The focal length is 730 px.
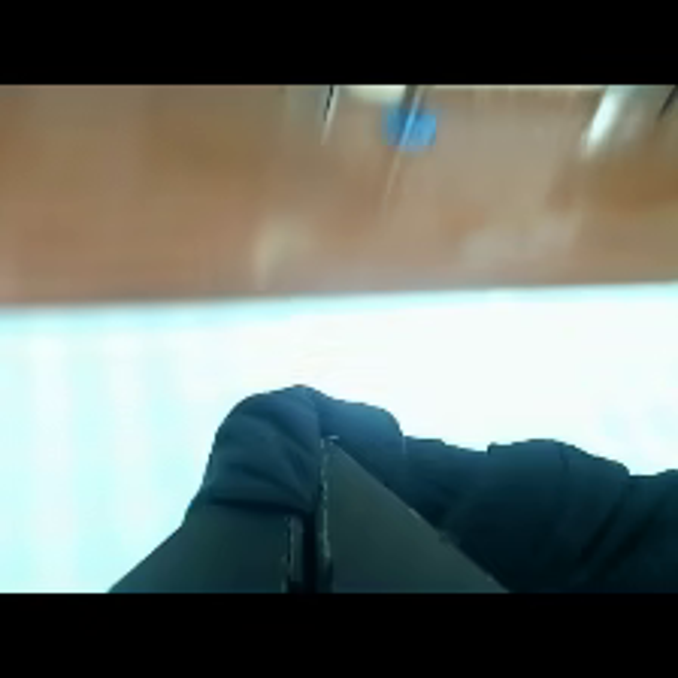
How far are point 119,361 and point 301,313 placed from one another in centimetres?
23.0

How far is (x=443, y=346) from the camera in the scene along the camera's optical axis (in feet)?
2.986

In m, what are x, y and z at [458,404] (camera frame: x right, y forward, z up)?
(0.167, 0.853, -0.063)

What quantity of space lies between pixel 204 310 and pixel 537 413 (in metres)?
0.416

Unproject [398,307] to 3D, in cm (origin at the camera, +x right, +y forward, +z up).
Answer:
(10.6, 94.1, 5.6)

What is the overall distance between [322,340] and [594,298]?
1.368 feet

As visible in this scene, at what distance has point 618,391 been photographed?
913 millimetres

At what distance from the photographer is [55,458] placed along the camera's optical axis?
2.336 feet

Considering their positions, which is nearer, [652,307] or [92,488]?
[92,488]

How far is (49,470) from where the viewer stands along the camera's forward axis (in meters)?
0.703

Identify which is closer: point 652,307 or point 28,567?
point 28,567

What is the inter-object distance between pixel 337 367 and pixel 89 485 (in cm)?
30.9

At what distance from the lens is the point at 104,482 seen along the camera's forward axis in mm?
705

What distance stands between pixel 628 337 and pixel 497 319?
0.185m

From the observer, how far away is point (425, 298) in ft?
3.156

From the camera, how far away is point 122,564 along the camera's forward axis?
0.657 meters

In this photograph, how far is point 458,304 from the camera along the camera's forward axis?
96.7 centimetres

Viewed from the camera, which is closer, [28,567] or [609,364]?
[28,567]

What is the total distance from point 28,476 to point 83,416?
0.274ft

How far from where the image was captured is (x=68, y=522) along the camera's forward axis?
0.673 metres

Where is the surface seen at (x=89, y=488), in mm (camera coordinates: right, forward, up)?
(-217, 697, -133)
